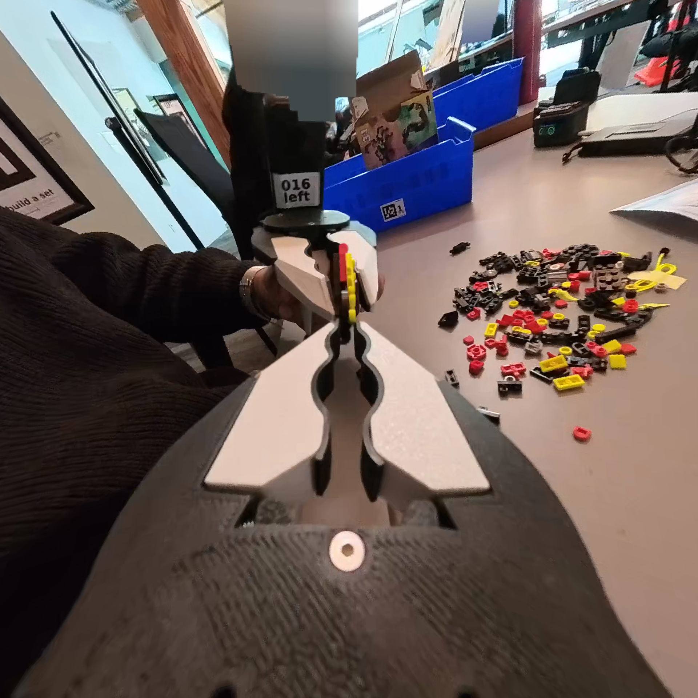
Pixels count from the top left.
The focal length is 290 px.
Camera distance of the instruction booklet at 668,208? Measure in inches.
11.2 inches
What distance is there between the assembly at 349,283 and the spot at pixel 188,102? Measure in inches.
202.3 inches
Tell me which of the grey table at 566,472 and the assembly at 349,283 is more distant from the lens.
The grey table
Which of the spot at pixel 65,471 or the spot at pixel 138,34 is the shorter distance from the camera?
The spot at pixel 65,471
Along the viewing direction, how far away is the spot at pixel 252,144? Measure in inches.
32.2 inches
Need the closer of the spot at pixel 51,65 and the spot at pixel 188,102 to the camera.
The spot at pixel 51,65
